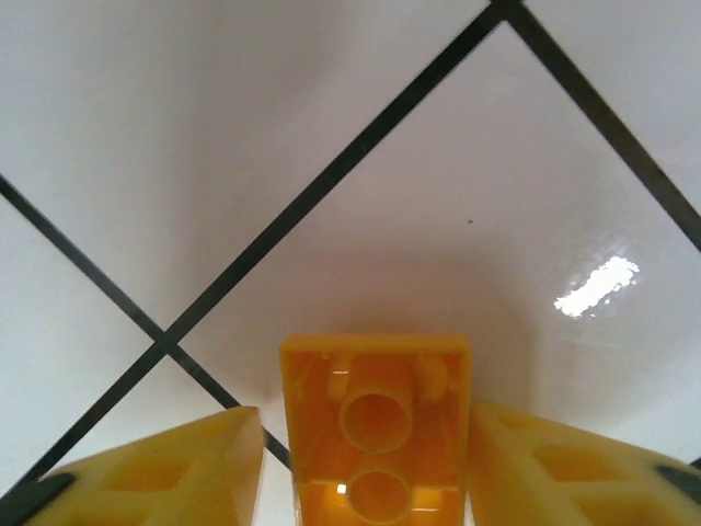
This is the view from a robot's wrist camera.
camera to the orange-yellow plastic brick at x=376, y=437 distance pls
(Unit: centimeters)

7.5

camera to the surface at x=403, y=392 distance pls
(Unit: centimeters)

7.4

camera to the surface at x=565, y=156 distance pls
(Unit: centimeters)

8.1

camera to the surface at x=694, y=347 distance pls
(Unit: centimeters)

8.7

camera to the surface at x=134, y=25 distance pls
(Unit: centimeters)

8.4

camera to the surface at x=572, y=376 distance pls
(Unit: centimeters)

9.2

